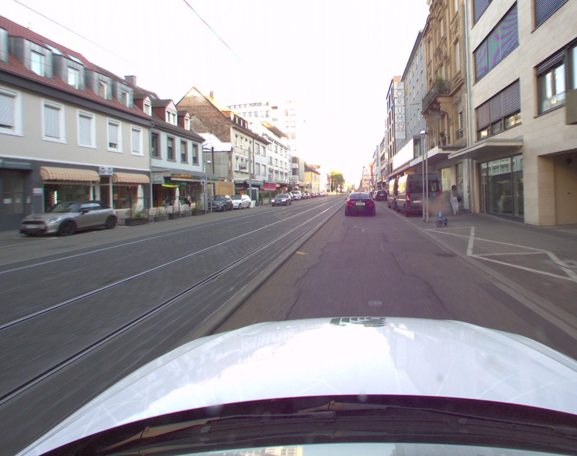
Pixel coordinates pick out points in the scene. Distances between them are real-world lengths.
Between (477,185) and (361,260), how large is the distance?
44.2ft

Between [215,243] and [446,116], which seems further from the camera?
[446,116]

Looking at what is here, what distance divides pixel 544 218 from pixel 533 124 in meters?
3.51

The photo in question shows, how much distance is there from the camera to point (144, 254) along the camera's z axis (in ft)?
31.3

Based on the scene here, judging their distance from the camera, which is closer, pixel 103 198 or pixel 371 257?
pixel 371 257

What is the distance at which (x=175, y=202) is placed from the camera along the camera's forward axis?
26.8 meters

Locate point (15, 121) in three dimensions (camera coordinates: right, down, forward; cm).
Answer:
(-1297, -527, 1898)

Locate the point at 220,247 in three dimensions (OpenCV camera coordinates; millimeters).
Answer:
(-1707, 484, 9809)

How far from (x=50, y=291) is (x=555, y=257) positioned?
369 inches

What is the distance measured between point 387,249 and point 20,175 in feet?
65.0

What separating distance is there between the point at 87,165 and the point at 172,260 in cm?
1802

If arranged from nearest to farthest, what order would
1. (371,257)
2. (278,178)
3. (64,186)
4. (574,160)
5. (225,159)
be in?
(371,257) < (574,160) < (64,186) < (225,159) < (278,178)

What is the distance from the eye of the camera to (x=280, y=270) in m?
6.87

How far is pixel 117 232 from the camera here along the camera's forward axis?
58.2ft

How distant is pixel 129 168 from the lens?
26783 mm

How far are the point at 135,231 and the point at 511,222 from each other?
55.7 feet

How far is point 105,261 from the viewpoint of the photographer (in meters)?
8.78

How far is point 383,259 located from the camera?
772 cm

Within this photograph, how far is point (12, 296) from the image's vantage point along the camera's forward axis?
613 centimetres

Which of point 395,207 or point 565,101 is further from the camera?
point 395,207

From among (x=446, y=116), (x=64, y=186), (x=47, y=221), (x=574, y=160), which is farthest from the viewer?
(x=64, y=186)

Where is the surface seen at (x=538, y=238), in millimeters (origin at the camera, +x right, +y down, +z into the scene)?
(7248, 365, 8789)

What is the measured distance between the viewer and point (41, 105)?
20056mm
